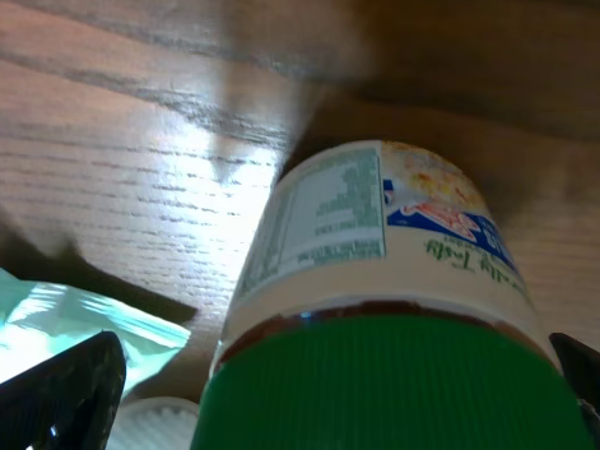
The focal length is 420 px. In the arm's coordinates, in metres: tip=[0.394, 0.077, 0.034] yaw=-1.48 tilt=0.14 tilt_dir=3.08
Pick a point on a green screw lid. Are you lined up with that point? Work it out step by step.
Green screw lid: at (363, 381)
Going straight down, the gripper lands at: (331, 250)
Offset right in the picture: about 0.006 m
Offset up in the picture: about 0.032 m (measured in the arm's xy plane; from this camera angle, the point appears below the landing spot)
Picture right, in the arm's axes = (cos(yaw), sin(yaw)) = (cos(-1.48), sin(-1.48)) = (0.091, -0.996)
Picture up, in the arm's axes = (-sin(yaw), cos(yaw)) = (0.996, 0.091)
Move = offset right * picture right + offset up * picture up = 0.006 * (0.091, -0.996) + 0.032 * (0.996, 0.091) = (0.032, -0.003) m
New position = tip + move = (0.394, 0.077) + (0.032, -0.003) = (0.426, 0.074) m
Length of the move = sqrt(0.032^2 + (-0.003)^2) = 0.032 m
Lined up (within 0.02 m)? 0.032 >= 0.02, so no
